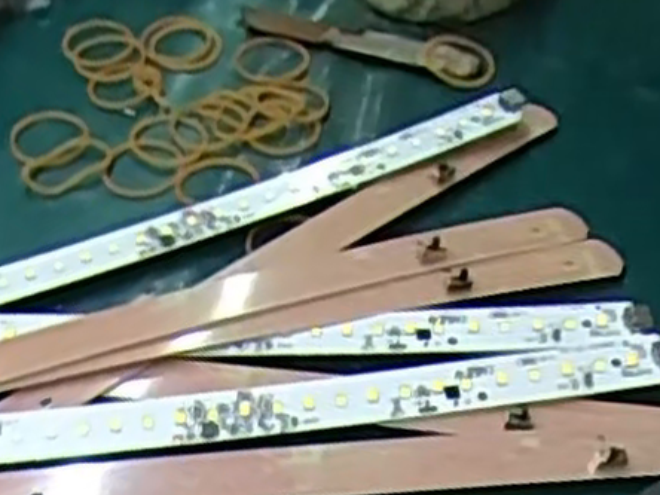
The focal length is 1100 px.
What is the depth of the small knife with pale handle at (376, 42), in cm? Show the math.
Endpoints: (248, 27), (481, 61)
True span ≈ 9.9 cm
Span in pixels = √((481 − 248)² + (61 − 27)²) = 235 px
Distance = focal length × true span ÷ span in pixels = 1100 × 9.9 ÷ 235 = 46.3 cm
